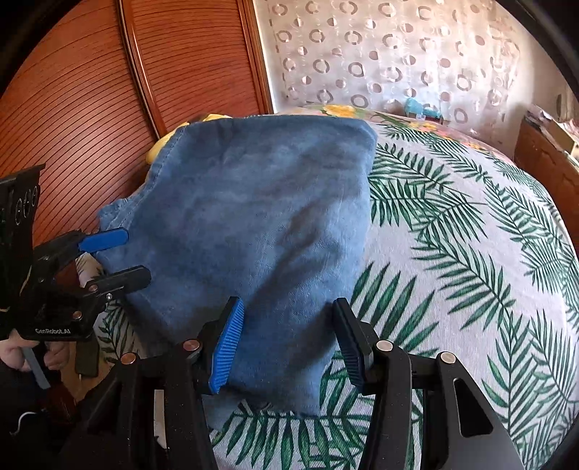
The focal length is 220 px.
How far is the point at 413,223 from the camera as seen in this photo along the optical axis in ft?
0.556

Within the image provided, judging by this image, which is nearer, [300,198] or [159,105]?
[300,198]

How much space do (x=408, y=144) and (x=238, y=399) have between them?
34.4 cm

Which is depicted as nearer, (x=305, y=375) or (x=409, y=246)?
(x=305, y=375)

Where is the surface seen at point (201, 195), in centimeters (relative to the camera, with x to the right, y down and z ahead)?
(-7.9, -5.0, 19.7)

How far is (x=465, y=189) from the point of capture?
189 millimetres

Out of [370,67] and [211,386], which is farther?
[370,67]

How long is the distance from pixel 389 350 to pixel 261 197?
0.461ft

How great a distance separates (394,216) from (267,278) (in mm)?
122

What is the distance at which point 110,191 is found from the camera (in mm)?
613

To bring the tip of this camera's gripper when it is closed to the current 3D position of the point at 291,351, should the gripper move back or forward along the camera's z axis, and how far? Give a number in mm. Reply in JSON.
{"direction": "back", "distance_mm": 25}

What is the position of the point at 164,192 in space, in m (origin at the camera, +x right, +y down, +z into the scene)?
(-0.136, -0.063, 0.221)

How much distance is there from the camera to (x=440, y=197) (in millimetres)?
185

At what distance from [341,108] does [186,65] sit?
3.128ft

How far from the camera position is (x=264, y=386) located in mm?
98

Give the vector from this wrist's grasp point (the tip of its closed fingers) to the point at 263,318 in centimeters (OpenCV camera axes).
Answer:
(-1.3, 0.0, -1.4)

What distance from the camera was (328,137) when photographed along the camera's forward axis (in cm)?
19.7

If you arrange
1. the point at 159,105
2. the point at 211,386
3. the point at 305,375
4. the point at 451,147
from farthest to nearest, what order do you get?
the point at 159,105 > the point at 451,147 > the point at 305,375 > the point at 211,386

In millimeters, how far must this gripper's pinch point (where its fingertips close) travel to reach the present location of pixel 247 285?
29

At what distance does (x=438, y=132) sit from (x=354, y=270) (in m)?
1.318

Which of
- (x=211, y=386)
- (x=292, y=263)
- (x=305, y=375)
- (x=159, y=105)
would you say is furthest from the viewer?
(x=159, y=105)

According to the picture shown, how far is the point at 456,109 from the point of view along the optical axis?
1207 millimetres

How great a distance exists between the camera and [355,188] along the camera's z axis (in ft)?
0.525

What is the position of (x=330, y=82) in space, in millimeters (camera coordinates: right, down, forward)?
(397, -1508, 1631)

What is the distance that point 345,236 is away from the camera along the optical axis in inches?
5.39

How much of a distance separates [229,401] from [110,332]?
12.8cm

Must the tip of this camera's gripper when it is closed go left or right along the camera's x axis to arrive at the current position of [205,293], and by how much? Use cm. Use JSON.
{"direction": "left", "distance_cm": 5.3}
